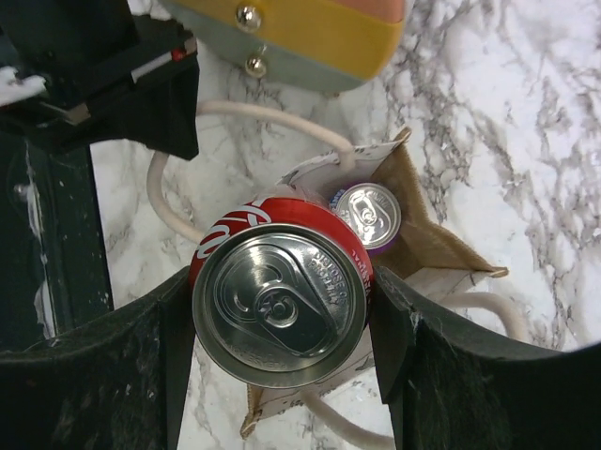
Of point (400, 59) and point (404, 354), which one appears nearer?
point (404, 354)

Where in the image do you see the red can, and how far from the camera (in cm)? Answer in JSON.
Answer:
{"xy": [280, 314], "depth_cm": 11.6}

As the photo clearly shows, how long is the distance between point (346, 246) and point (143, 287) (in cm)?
34.7

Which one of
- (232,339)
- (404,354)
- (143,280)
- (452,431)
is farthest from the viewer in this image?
(143,280)

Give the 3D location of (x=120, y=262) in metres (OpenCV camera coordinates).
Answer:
(-0.200, 0.039, 0.405)

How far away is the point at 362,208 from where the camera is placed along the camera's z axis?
0.990ft

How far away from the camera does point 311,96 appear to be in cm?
42.2

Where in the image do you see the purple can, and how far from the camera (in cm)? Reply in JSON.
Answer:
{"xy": [369, 216], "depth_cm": 30.2}

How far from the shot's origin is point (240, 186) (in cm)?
41.5

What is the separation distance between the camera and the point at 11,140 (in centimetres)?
40.8

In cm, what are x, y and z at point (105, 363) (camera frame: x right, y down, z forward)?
(-3.7, 2.6, 6.9)

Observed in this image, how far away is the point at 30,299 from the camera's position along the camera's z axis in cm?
39.7

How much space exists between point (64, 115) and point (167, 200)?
0.846 ft

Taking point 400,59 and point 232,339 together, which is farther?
point 400,59

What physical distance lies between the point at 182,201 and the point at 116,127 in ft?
0.71

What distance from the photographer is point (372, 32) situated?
27.6cm

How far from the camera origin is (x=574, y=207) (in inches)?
16.75

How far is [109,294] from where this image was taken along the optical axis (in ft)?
1.33

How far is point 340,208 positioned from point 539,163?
282mm
